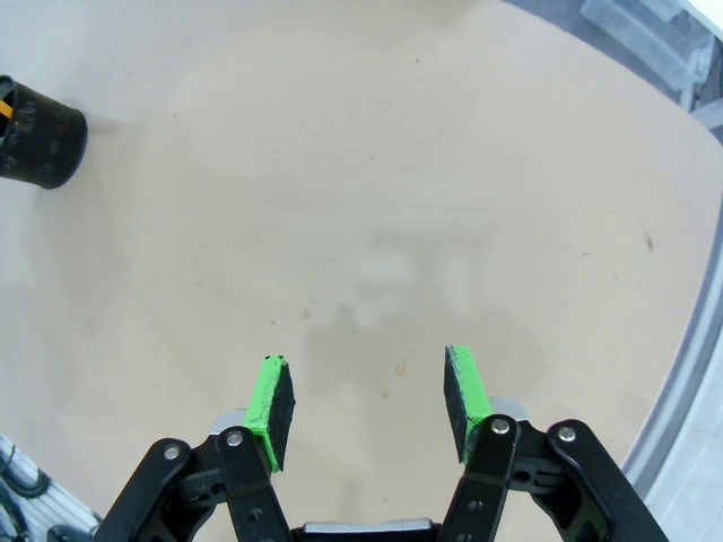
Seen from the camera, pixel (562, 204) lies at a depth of 10.4 in.
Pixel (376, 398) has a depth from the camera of 11.1 in.
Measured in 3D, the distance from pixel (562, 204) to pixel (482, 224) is 2.4 in.
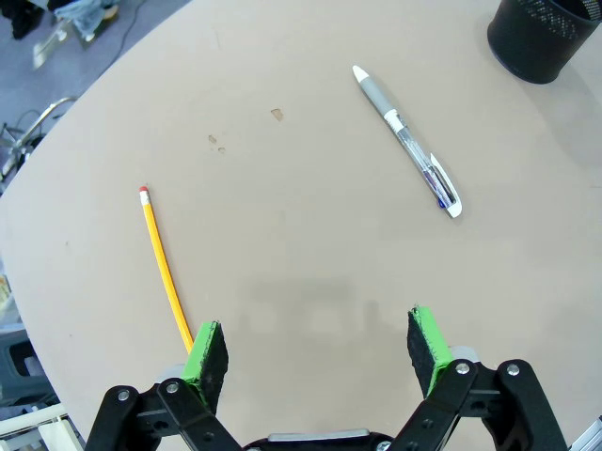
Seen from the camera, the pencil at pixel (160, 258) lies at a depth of 10.4 in.
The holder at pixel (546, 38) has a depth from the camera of 6.8 in.
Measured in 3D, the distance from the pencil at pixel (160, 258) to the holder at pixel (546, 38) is 13.9 in.
